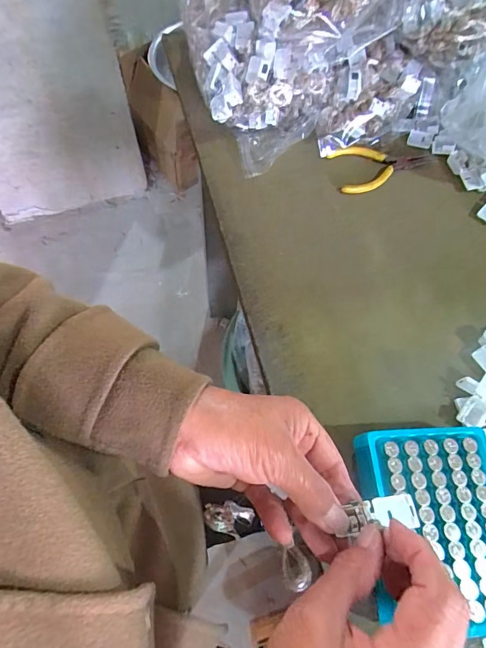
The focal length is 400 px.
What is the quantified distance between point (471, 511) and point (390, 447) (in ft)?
0.225

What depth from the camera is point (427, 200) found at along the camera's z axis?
447mm

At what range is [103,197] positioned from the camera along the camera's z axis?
4.091 ft

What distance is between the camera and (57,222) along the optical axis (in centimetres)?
123.0

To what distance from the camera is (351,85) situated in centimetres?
43.6

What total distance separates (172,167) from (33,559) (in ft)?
3.872

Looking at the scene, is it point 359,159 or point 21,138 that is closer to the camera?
point 359,159

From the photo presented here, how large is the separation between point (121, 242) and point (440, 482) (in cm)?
109.0

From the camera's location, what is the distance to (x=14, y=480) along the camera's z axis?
0.556 feet

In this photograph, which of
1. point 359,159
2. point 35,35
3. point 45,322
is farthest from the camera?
point 35,35

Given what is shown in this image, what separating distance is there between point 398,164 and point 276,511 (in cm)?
39.9

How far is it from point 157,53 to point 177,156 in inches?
9.80

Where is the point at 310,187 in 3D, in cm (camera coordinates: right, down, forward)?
(7.5, -15.1, 44.6)

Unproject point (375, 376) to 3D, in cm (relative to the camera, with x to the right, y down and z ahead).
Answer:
(12.1, 4.8, 36.9)

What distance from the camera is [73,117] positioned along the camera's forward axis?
0.959m

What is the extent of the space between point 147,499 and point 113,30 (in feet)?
4.279

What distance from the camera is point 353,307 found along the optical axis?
39.5cm

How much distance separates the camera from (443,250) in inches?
16.66

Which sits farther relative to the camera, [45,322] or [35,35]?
[35,35]

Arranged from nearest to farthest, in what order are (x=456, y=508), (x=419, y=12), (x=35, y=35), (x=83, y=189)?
(x=456, y=508) → (x=419, y=12) → (x=35, y=35) → (x=83, y=189)

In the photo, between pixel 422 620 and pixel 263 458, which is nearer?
pixel 422 620

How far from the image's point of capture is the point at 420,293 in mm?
404

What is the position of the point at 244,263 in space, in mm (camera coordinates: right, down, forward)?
(2, -61, 406)
